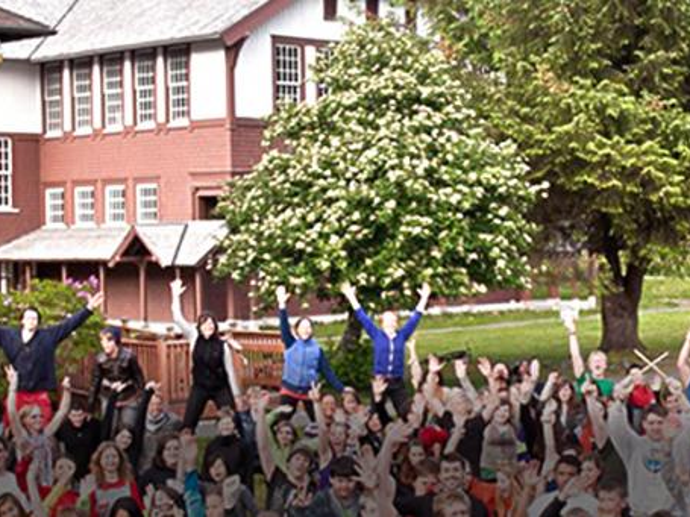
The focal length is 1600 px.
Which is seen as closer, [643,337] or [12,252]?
[643,337]

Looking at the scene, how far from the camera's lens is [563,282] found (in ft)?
95.0

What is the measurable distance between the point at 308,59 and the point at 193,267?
5.67 meters

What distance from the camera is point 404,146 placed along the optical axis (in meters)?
23.3

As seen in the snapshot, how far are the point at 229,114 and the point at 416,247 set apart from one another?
14028 mm

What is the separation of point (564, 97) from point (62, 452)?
16.8 metres

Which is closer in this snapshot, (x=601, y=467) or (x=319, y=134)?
(x=601, y=467)

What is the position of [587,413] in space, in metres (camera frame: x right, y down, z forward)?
(1.78, 1.14, 11.82)

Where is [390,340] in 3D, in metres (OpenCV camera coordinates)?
(0.45, 0.81, 15.83)

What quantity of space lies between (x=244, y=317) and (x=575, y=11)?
41.1 ft

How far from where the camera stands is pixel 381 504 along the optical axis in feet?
29.9

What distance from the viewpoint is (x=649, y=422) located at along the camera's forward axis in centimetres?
1026

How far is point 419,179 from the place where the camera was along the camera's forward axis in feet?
75.0

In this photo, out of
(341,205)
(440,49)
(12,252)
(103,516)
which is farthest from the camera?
(12,252)

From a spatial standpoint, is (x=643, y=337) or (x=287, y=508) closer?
(x=287, y=508)

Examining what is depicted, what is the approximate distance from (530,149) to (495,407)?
1606cm

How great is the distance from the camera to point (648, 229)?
1098 inches

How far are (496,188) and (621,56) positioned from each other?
567cm

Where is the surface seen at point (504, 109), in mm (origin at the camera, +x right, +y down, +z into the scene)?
(2710, -2532, 27362)

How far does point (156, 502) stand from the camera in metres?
8.83

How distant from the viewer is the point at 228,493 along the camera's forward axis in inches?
378

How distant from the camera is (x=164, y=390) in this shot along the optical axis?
22.5 meters

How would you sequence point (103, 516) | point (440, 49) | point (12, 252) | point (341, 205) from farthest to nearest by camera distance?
point (12, 252)
point (440, 49)
point (341, 205)
point (103, 516)
